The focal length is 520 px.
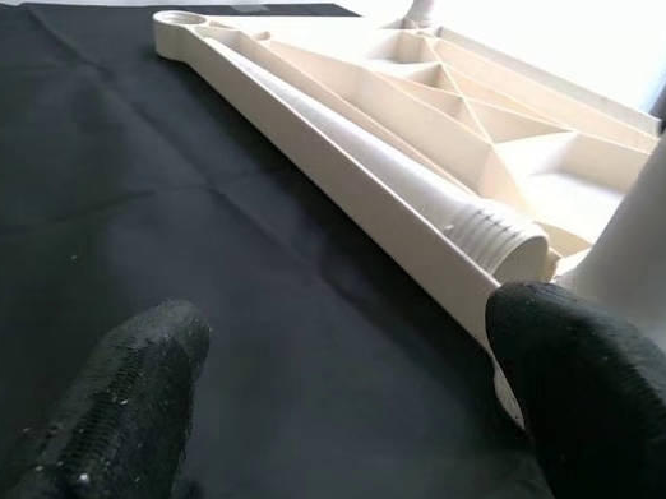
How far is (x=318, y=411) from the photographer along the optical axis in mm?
204

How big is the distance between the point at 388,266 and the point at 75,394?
0.23 metres

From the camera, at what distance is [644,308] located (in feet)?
0.59

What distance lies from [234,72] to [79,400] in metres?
0.39

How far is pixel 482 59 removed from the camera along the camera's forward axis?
0.56m

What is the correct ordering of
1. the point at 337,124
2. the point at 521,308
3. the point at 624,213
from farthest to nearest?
the point at 337,124 → the point at 624,213 → the point at 521,308

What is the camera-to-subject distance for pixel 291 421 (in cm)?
19.8

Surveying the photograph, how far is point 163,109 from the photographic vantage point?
1.350 ft

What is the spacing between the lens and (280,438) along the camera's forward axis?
0.19 meters

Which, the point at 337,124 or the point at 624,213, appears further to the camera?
the point at 337,124

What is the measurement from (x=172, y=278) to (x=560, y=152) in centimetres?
33.1

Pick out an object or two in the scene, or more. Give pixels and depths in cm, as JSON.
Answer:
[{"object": "loose leg", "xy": [414, 174], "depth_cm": 29.0}]

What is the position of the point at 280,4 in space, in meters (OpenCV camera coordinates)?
(-0.081, -0.377, 0.798)

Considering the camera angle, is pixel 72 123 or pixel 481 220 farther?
pixel 72 123

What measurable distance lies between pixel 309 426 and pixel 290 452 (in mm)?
14

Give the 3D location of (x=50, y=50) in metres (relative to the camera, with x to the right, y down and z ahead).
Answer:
(-0.262, -0.184, 0.471)

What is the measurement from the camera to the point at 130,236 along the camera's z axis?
0.28 metres

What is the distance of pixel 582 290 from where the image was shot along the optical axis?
0.641 feet
